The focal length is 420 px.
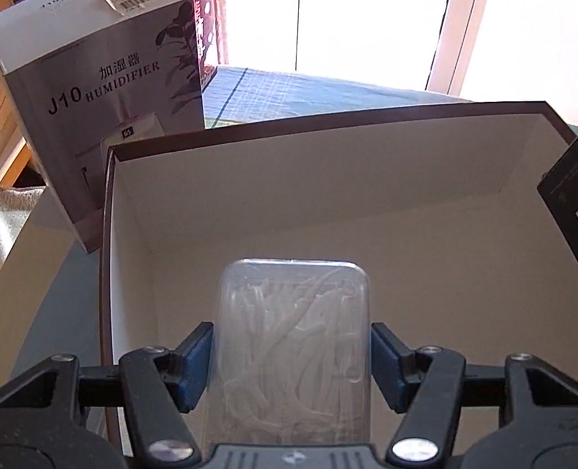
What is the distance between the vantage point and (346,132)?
273mm

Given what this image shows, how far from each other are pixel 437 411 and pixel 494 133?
299mm

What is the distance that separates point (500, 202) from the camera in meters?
0.376

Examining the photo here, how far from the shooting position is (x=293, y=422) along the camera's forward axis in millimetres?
121

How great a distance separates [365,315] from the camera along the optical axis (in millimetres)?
137

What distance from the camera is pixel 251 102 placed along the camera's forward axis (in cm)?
46.0

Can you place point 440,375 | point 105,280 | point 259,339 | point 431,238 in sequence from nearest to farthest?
point 440,375, point 259,339, point 105,280, point 431,238

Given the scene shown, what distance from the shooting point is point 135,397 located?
0.253 ft

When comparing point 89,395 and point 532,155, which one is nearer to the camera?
point 89,395

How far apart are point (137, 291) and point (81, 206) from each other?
9.2 cm

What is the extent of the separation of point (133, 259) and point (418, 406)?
0.725 ft

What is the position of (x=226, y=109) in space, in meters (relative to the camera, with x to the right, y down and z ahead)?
(-0.070, -0.139, 0.450)

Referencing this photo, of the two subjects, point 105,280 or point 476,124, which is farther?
point 476,124

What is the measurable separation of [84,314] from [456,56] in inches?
62.93

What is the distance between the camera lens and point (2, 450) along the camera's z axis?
0.051 metres

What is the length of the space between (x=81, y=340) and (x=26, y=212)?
0.564m

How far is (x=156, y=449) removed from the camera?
61mm

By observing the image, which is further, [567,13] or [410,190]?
[567,13]

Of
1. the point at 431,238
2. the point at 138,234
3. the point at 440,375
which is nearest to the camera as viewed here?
the point at 440,375

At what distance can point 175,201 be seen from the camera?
0.931 ft

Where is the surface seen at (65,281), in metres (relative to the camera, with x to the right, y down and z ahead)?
(-0.186, 0.039, 0.311)

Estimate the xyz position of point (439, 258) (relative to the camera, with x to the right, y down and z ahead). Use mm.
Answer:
(126, 20, 336)

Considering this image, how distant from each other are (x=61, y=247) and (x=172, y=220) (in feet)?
0.399
